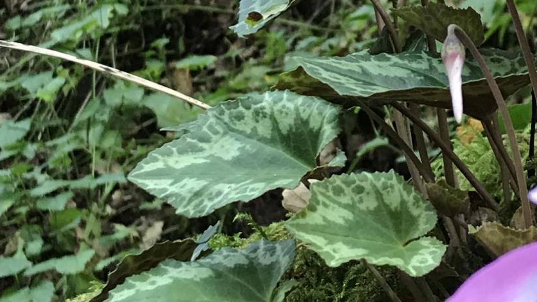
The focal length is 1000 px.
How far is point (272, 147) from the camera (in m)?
0.344
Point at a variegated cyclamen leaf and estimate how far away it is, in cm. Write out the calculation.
Location: (402, 79)
Opposite edges: (283, 76), (526, 81)
Apparent size = √((526 - 283)² + (81 - 76)²) = 243 px
Real size ≈ 7.5 cm
Distance from the camera = focal length × real size / apparent size = 1000 × 7.5 / 243 = 30.9 cm
